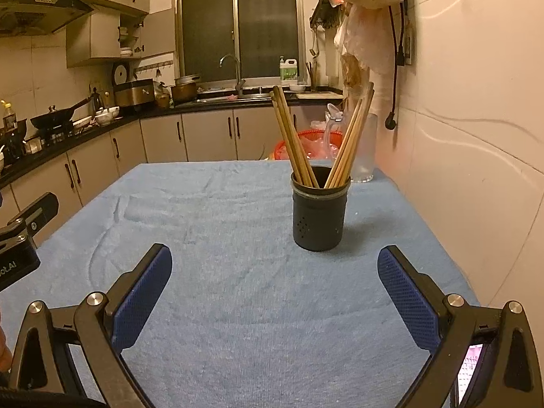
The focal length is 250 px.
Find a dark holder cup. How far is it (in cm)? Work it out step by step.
Position in the image: (318, 209)
Endpoints: (292, 212), (344, 216)
Size in pixels = sqrt((344 - 292)^2 + (216 - 212)^2) = 52 px
Real size: about 7.0 cm
Depth = focal length * real size / size in pixels = 250 * 7.0 / 52 = 33.7 cm
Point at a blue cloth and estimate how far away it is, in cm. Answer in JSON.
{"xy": [258, 328], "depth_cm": 22.0}
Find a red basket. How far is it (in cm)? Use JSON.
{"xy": [278, 151], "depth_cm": 93.1}
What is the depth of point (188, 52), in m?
1.975
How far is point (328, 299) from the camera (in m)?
0.253
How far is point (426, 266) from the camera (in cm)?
27.8
